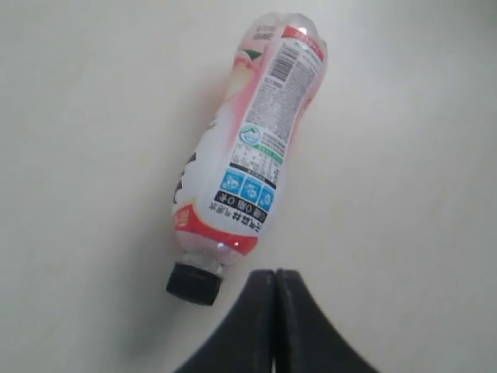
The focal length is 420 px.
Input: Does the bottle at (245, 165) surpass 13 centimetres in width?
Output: No.
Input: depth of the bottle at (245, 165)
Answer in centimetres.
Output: About 25.2 centimetres.
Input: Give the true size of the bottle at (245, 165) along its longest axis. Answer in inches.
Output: About 7.9 inches.
